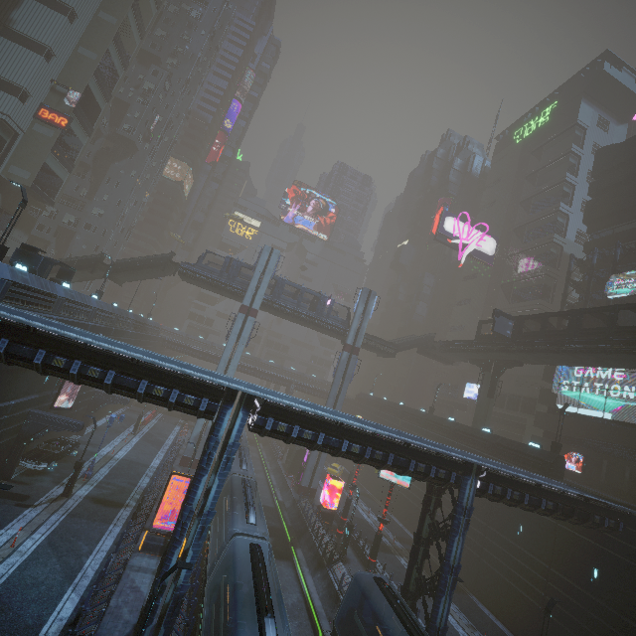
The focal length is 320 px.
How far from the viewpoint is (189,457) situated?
3503 cm

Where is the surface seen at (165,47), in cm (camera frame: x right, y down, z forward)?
(-2851, -5061, 5944)

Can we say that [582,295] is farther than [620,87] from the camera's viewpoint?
No

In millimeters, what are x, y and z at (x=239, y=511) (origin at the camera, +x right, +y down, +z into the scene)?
(-5527, 13695, 22531)

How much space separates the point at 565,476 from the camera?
3462 cm

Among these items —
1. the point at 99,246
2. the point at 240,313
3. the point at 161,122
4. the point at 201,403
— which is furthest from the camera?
the point at 161,122

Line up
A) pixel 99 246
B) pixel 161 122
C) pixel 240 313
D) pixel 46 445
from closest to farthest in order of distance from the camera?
1. pixel 46 445
2. pixel 240 313
3. pixel 99 246
4. pixel 161 122

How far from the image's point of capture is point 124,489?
26.5 metres

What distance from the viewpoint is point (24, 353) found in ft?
41.9

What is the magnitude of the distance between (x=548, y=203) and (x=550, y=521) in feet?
179

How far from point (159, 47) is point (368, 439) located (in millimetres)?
78020

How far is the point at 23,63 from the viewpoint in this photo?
119 ft

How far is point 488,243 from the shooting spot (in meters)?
64.4

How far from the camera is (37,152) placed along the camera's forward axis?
38312mm

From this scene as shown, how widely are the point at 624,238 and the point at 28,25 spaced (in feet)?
246

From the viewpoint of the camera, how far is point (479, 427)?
127 ft

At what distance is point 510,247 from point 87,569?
236ft

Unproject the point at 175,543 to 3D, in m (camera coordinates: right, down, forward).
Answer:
(-6.11, 9.64, 13.62)

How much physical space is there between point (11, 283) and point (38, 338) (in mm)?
7592

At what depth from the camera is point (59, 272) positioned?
2758 cm

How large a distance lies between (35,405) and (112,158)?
51114 mm

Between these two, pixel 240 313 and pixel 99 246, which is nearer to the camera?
pixel 240 313

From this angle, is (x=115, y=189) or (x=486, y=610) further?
(x=115, y=189)
